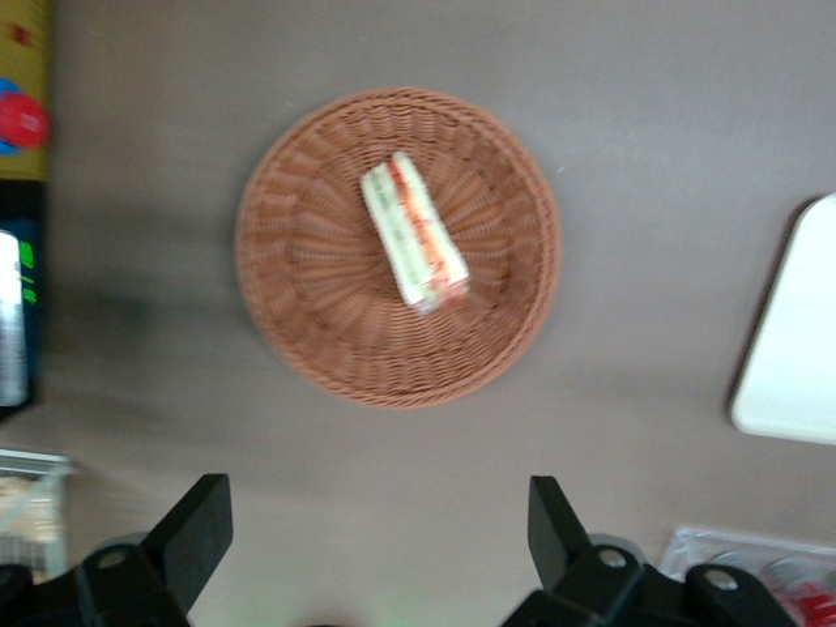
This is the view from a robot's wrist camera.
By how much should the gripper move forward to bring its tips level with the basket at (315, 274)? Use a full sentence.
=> Depth-wise, along the approach, the basket at (315, 274) lies in front of the fingers by 35.6 centimeters.
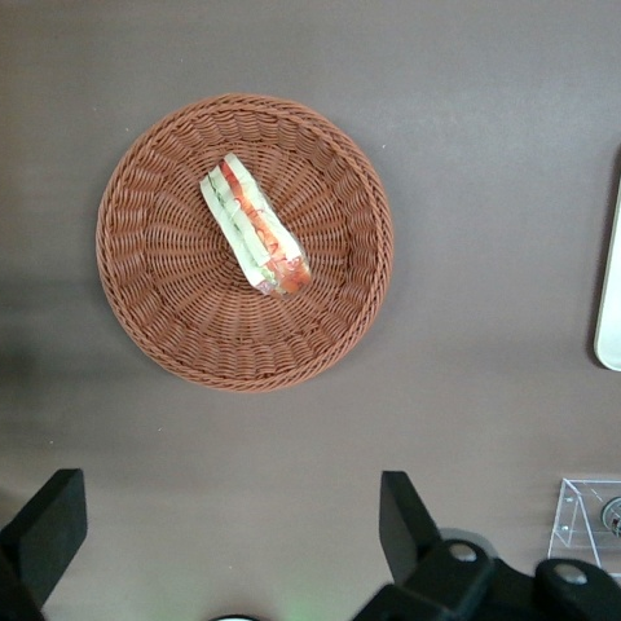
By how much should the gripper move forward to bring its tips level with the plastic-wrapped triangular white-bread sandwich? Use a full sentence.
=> Depth-wise, along the approach, the plastic-wrapped triangular white-bread sandwich lies in front of the fingers by 27.5 centimeters.
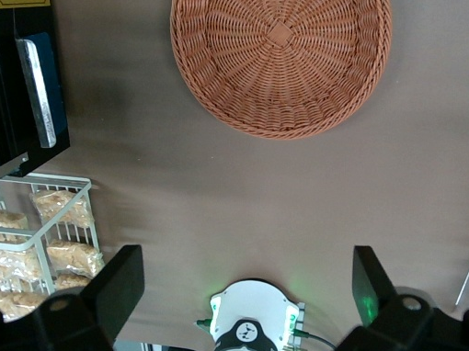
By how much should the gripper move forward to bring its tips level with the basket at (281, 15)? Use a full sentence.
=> Depth-wise, along the approach, the basket at (281, 15) lies in front of the fingers by 36.9 centimeters.
